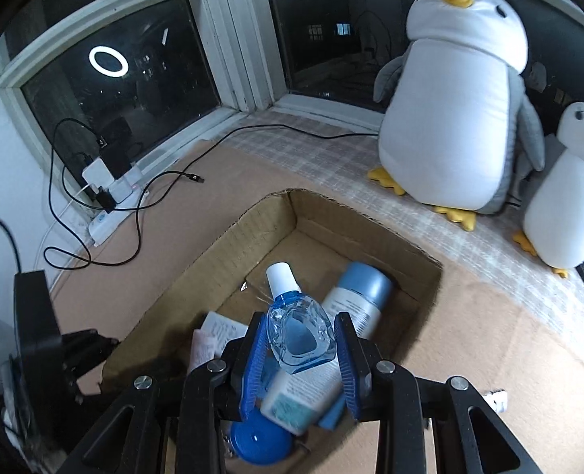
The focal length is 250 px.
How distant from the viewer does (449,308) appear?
19.4 centimetres

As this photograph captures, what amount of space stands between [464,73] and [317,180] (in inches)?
9.10

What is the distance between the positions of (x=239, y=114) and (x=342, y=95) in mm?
234

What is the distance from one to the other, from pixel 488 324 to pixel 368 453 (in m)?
0.163

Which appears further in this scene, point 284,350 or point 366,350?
point 284,350

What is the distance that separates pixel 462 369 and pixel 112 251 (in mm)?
478

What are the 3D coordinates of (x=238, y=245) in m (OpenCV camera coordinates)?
(-0.050, 0.008, 0.226)

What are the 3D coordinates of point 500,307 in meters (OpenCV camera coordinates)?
(0.212, 0.068, 0.179)

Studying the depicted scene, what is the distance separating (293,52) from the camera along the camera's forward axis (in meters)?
0.412

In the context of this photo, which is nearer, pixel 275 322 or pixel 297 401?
pixel 275 322

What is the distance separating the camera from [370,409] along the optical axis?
0.058 m

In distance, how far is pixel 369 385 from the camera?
6.5cm

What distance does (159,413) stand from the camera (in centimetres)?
5.5

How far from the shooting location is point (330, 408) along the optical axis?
0.503 feet

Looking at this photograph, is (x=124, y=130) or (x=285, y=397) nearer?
(x=285, y=397)

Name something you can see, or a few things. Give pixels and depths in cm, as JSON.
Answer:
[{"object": "power strip", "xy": [112, 217], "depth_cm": 34.3}, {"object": "open cardboard box", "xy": [219, 249], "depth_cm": 21.1}]

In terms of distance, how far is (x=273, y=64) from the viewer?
435 mm

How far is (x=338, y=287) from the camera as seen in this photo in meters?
0.193
